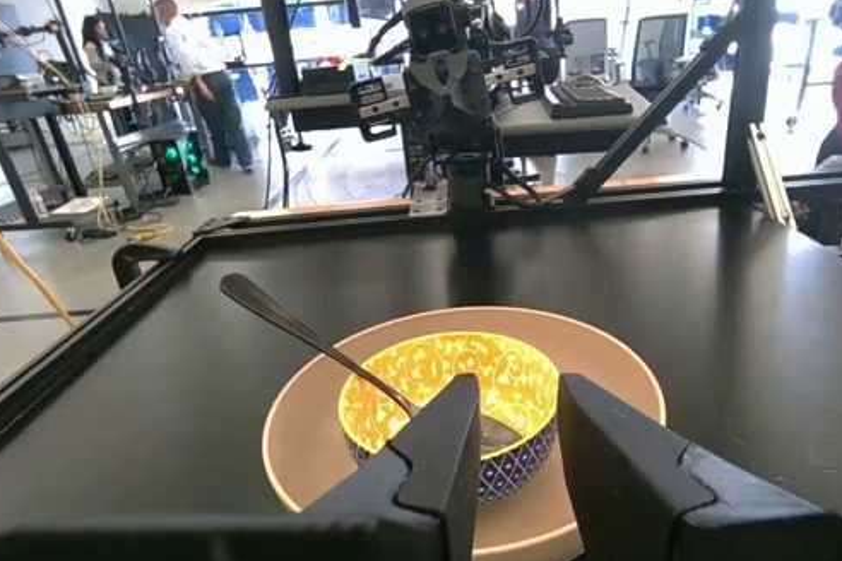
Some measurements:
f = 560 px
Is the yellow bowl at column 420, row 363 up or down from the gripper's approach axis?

Down.

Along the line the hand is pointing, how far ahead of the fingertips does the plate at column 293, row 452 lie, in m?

0.157 meters.

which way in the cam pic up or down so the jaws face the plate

Down.

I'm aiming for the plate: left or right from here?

Left.

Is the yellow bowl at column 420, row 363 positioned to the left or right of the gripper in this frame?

Left.

